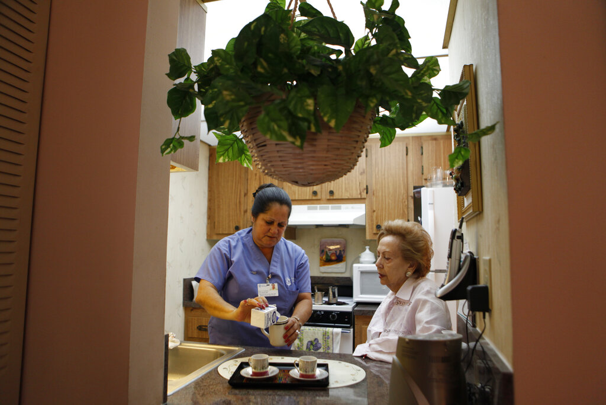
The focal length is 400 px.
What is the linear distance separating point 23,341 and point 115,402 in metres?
0.36

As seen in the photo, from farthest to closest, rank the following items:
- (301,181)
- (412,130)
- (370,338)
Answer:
1. (412,130)
2. (370,338)
3. (301,181)

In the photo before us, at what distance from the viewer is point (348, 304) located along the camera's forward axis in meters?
3.47

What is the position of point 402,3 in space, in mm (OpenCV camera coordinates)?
(480, -963, 1916)

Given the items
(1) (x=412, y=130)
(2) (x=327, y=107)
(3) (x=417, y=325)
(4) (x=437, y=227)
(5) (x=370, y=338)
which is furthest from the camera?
(1) (x=412, y=130)

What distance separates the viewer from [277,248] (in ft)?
6.68

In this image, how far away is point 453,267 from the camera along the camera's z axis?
1163 millimetres

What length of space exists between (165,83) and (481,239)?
1.00 m

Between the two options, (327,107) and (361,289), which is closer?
(327,107)

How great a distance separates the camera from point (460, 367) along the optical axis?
84 cm

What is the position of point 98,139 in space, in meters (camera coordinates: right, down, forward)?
(-0.58, -0.18, 1.12)

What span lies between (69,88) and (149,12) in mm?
330

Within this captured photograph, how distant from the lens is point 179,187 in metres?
3.87

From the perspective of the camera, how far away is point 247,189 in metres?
4.21

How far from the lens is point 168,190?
3.85ft

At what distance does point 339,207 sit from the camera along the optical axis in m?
3.93

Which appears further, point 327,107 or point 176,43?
point 176,43

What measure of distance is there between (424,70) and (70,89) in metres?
1.01

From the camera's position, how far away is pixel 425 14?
2.00 m

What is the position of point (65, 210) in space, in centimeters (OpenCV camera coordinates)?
(-68, 2, 113)

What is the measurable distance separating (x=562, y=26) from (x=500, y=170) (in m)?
0.29

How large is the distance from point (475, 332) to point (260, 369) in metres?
0.65

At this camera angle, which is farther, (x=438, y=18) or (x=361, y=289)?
(x=361, y=289)
